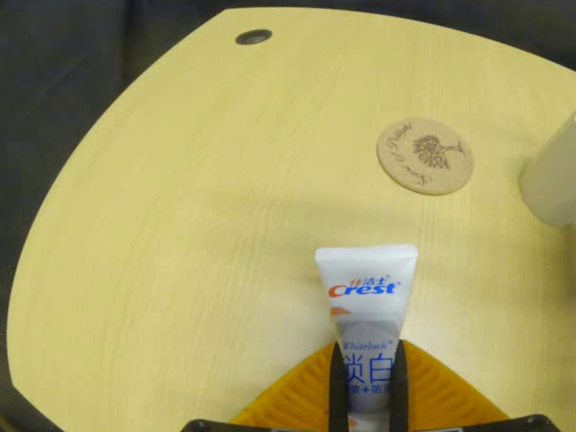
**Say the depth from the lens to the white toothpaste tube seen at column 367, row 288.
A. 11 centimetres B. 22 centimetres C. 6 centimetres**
A. 11 centimetres

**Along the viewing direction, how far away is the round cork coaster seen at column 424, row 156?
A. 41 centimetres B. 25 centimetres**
B. 25 centimetres

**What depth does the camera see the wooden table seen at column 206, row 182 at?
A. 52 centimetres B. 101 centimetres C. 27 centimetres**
C. 27 centimetres

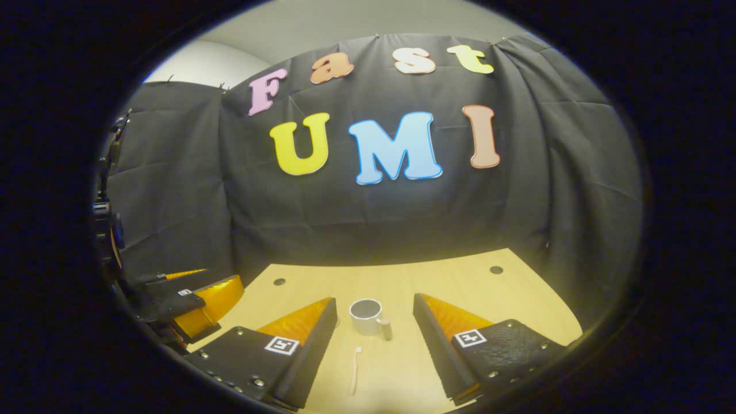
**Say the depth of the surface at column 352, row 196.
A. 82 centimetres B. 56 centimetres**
A. 82 centimetres

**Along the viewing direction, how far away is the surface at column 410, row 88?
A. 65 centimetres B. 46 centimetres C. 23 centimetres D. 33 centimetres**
A. 65 centimetres

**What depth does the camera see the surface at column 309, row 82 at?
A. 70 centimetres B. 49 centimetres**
A. 70 centimetres

